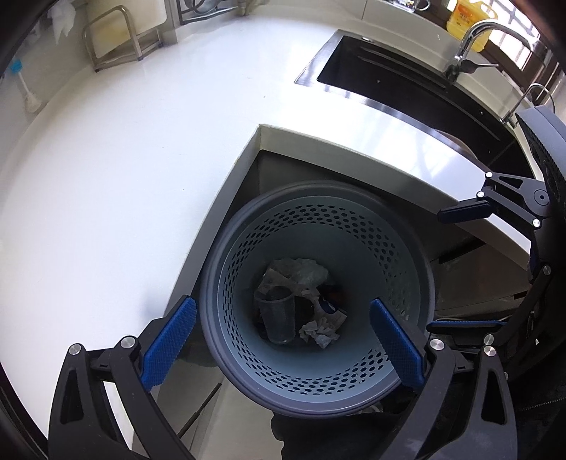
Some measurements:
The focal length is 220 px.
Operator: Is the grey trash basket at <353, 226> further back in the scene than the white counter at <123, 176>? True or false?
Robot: True
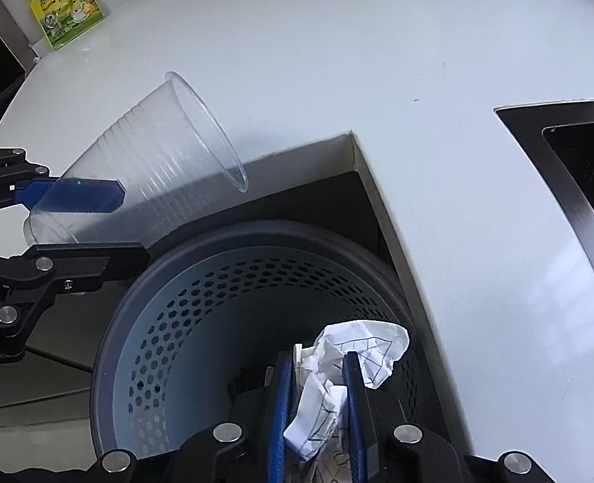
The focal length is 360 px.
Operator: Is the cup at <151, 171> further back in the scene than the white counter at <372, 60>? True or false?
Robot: False
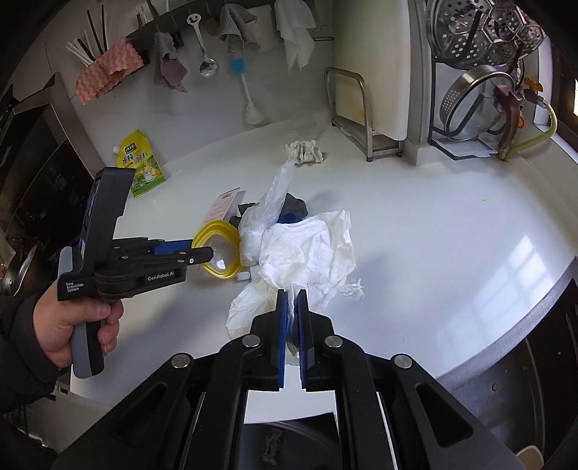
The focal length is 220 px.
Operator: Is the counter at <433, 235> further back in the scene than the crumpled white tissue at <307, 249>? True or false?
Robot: True
